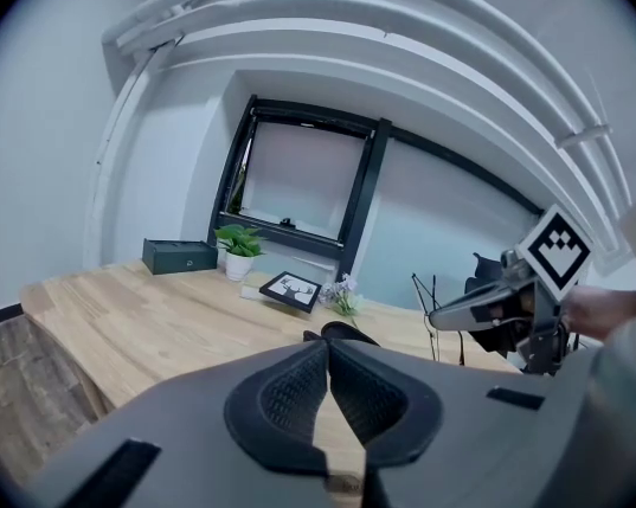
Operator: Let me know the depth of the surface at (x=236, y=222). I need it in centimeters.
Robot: 111.6
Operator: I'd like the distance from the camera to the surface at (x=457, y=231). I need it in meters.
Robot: 1.084
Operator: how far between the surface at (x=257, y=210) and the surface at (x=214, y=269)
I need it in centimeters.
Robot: 74.1
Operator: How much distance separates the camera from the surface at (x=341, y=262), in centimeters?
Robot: 107.9
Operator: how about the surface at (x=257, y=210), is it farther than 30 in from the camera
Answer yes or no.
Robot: yes
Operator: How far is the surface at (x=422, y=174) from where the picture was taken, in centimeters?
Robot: 105.7
